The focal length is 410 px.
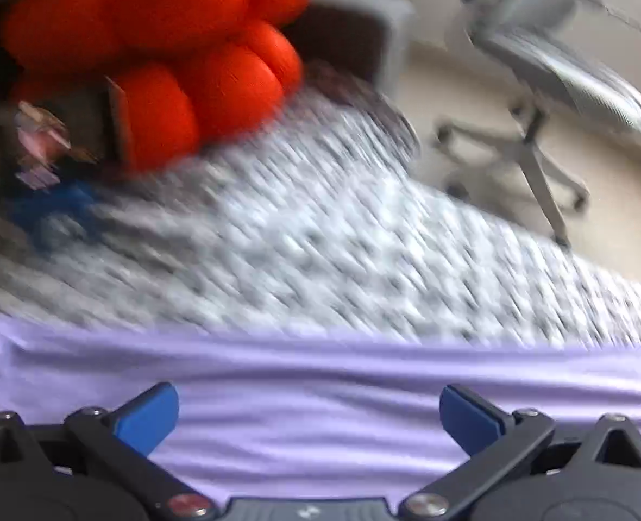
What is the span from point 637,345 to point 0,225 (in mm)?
642

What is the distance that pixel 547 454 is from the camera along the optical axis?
0.082 metres

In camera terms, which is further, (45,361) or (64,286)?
(64,286)

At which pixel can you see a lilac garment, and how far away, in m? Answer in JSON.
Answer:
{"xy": [312, 397], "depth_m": 0.237}

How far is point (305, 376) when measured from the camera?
246mm

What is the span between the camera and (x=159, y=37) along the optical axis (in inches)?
12.17

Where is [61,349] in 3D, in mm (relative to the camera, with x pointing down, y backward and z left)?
(62, -244, 187)

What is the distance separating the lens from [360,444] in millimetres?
223

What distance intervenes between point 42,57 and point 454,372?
17.83 inches

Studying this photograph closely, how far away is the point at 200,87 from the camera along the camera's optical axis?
1.203ft

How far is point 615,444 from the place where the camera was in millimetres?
75

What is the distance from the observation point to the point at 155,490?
0.062 metres

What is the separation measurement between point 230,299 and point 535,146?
3.752 feet

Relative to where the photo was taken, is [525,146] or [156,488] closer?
[156,488]

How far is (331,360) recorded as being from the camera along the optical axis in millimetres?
254

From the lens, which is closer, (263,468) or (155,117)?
(263,468)

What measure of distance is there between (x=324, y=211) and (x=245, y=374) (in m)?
0.167

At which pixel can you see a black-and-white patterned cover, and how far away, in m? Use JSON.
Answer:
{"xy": [285, 234], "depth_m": 0.321}

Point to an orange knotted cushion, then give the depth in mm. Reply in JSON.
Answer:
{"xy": [171, 33], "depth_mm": 307}

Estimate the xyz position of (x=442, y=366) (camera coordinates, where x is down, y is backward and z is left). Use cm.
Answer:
(7.2, -26.3, -8.4)
